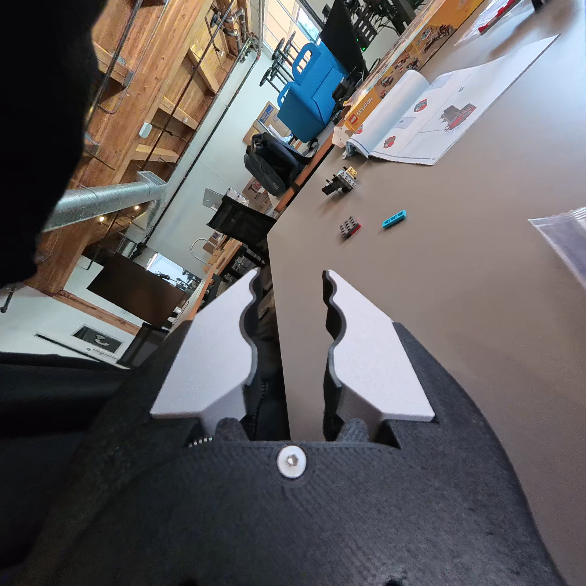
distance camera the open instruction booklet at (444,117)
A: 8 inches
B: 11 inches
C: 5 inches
B
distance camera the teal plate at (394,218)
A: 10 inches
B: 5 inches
A
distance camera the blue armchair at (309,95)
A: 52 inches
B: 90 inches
A
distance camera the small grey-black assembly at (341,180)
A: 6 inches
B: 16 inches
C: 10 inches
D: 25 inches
B
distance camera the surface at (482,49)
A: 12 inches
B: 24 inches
A
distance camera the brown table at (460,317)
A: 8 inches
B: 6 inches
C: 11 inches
B
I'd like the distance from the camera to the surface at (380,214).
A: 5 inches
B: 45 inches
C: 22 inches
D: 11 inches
D
